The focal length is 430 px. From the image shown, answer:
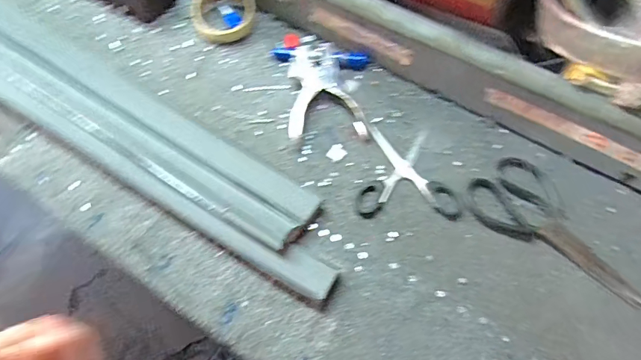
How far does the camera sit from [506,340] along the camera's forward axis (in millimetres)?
445

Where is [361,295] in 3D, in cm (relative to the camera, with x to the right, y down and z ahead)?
(4.5, 12.6, 46.9)

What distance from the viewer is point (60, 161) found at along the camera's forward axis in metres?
0.540

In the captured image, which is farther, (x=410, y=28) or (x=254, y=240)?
(x=410, y=28)

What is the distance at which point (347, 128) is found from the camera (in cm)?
57.0

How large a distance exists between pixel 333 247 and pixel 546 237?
9.66 inches

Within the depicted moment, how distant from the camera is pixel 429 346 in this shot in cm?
44.5

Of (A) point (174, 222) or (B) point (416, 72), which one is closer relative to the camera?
(A) point (174, 222)

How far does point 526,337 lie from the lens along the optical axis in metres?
0.447

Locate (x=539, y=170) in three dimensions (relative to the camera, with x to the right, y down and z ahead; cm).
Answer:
(27.2, -1.2, 53.1)

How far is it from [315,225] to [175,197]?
0.167 m

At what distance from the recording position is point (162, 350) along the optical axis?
1.353 m

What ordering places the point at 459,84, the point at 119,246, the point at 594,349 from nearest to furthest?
the point at 594,349, the point at 119,246, the point at 459,84

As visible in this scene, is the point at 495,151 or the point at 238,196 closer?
the point at 238,196

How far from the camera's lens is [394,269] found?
1.591ft

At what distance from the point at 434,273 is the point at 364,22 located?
33.1 centimetres

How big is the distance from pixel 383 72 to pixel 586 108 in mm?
255

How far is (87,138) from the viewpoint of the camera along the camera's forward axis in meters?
0.532

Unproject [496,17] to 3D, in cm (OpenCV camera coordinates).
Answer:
(23.0, -21.2, 55.9)

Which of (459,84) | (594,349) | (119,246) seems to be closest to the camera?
(594,349)

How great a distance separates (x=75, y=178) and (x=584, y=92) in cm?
61.8

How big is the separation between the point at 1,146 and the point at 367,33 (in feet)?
1.657

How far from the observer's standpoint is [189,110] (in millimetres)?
572
